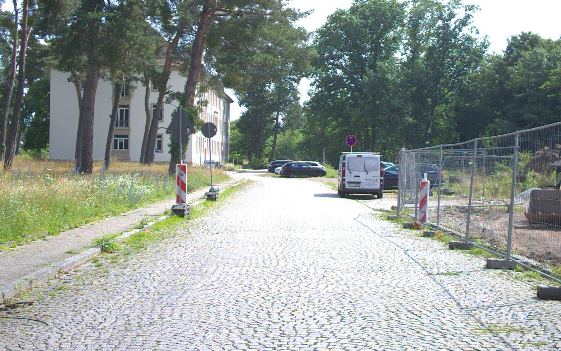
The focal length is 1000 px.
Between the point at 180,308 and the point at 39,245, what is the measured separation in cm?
725

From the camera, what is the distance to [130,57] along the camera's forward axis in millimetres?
49571

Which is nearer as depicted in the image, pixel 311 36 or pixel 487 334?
pixel 487 334

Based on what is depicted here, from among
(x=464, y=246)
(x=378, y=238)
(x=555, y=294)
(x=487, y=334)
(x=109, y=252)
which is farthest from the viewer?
(x=378, y=238)

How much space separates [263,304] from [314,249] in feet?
21.6

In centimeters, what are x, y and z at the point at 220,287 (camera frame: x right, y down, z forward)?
(-68, 134, 1177)

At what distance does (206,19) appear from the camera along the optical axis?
69.9m

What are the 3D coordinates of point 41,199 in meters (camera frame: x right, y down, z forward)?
(-4.70, 0.54, 19.87)

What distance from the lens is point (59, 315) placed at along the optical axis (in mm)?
9875

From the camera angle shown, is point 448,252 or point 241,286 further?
point 448,252

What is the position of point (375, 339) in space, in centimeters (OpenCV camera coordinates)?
(80, 139, 835)

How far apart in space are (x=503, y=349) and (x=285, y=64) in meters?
48.1

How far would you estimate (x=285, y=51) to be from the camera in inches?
2226

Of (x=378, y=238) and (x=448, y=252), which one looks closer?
(x=448, y=252)

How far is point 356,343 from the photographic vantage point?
8.17 m

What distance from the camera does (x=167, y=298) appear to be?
10.9 meters

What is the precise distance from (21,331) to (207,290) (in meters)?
2.99

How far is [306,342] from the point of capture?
8.24 meters

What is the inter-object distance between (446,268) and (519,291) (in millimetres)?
2864

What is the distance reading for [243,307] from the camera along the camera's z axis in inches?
400

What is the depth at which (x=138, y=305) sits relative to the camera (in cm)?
1024

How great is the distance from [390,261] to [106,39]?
36514mm

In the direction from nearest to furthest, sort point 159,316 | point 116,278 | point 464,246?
1. point 159,316
2. point 116,278
3. point 464,246
